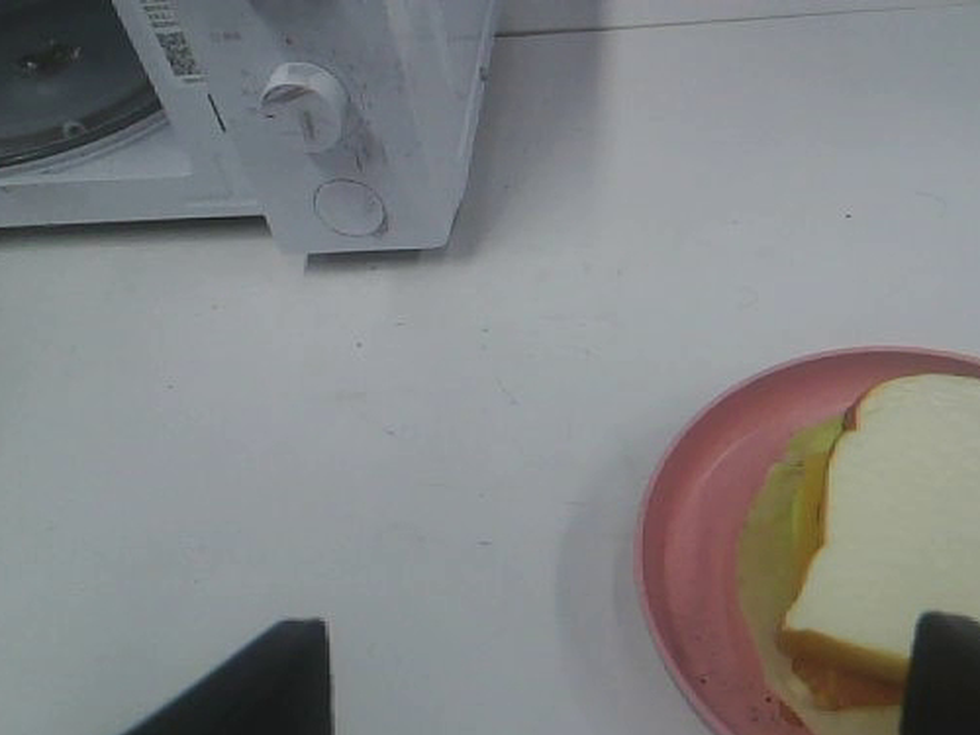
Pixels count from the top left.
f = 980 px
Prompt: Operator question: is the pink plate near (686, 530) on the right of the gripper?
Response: yes

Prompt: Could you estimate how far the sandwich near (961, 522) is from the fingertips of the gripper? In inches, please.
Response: approx. 10.3 in

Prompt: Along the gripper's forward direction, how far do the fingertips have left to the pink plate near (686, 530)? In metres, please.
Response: approx. 0.266 m

